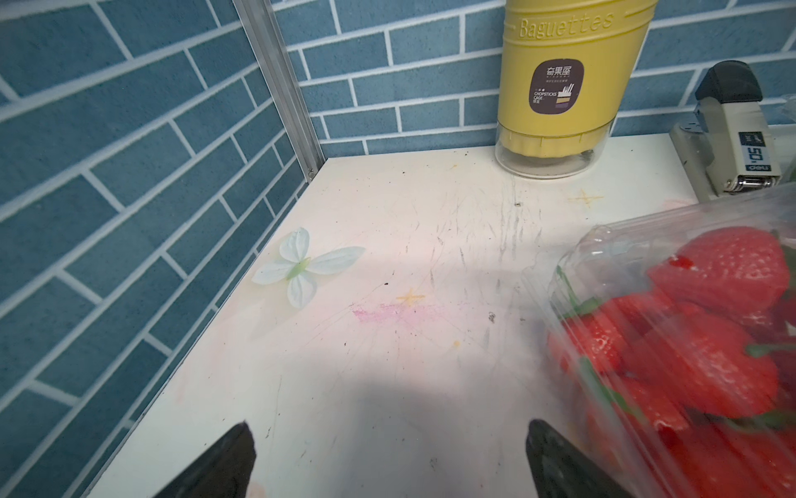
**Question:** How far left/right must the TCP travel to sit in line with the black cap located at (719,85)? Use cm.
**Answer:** 28.4 centimetres right.

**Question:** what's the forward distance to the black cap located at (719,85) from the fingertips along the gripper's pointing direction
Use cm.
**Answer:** 21.8 centimetres.

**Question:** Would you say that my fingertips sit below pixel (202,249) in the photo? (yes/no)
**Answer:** Yes.

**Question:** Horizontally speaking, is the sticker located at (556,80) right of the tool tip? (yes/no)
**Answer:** Yes.

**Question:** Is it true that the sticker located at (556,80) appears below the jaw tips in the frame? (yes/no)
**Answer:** No.

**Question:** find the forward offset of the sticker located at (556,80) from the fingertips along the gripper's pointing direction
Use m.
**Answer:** 0.207 metres.

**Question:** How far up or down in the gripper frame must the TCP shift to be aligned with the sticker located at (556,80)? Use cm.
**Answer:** 11.3 centimetres up.

